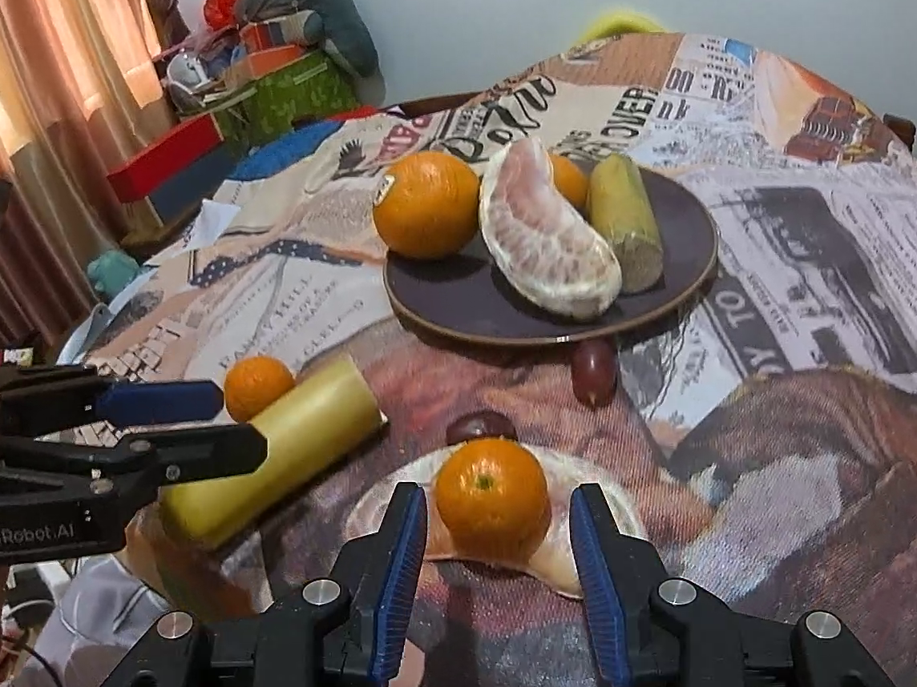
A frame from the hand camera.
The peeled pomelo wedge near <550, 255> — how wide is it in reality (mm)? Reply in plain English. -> I'd say 48 millimeters.
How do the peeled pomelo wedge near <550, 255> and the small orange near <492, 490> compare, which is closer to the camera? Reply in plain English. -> That's the small orange.
